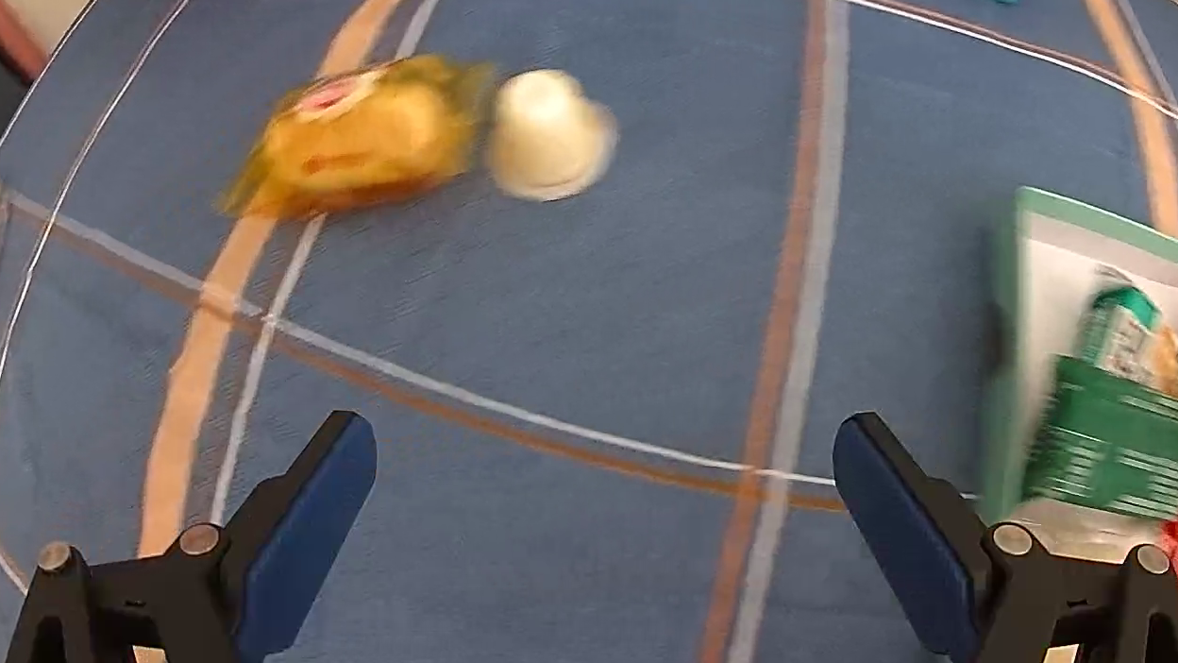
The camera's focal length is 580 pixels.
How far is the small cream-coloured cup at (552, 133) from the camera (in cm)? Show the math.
Real span ≈ 5.0 cm
Endpoints: (540, 202), (564, 72)
Span in pixels = √((564 − 540)² + (202 − 72)²) = 132 px
Distance = focal length × real span ÷ span in pixels = 580 × 5.0 ÷ 132 = 22.0 cm
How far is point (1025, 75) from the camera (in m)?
0.229
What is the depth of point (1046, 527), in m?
0.131
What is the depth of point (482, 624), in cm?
15.9
